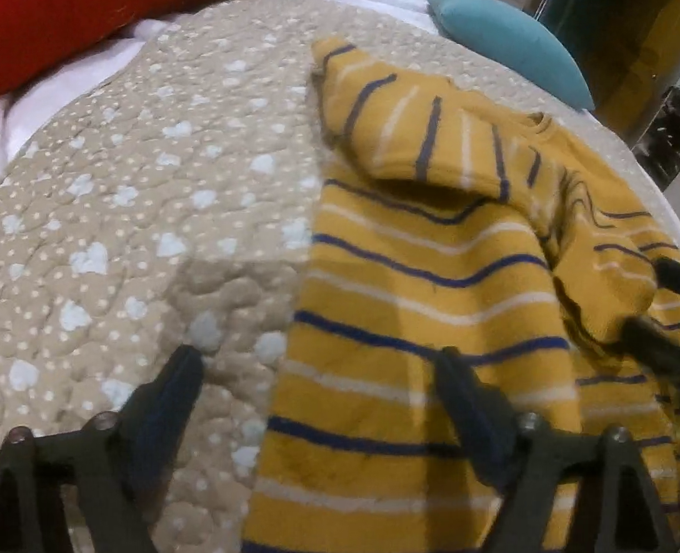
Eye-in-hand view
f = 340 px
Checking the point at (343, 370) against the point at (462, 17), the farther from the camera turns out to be the point at (462, 17).
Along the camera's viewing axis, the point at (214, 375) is 4 inches out.
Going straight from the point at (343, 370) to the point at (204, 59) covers 10 inches.
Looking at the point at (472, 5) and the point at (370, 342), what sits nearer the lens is the point at (370, 342).
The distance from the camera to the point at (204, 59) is 8 inches.
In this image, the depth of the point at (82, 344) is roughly 4 inches.
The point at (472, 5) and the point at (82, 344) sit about 32 inches from each other.
